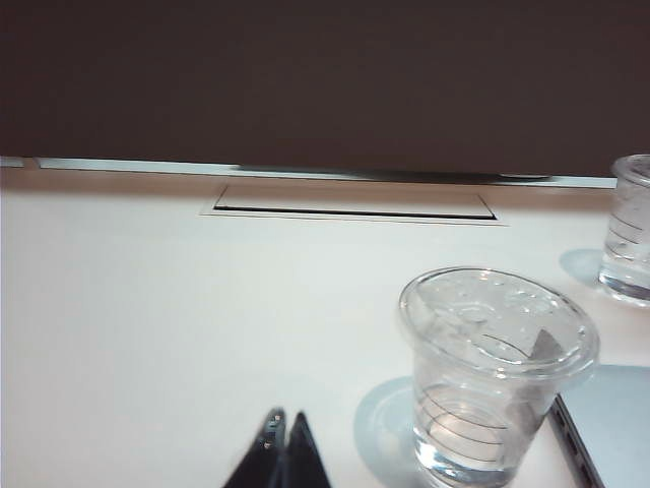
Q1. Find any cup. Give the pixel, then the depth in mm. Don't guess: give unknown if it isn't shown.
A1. (x=492, y=379), 212 millimeters

